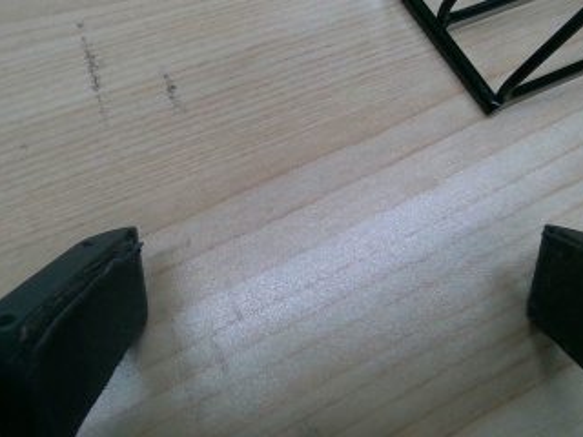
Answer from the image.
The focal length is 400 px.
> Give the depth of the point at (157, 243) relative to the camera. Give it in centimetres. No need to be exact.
11 cm
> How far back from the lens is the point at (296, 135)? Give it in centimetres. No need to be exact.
12 cm
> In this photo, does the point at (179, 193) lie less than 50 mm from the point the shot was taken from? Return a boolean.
false
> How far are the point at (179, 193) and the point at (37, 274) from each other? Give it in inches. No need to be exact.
2 in
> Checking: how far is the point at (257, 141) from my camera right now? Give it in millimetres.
116 mm
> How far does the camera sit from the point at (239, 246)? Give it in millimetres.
105 mm
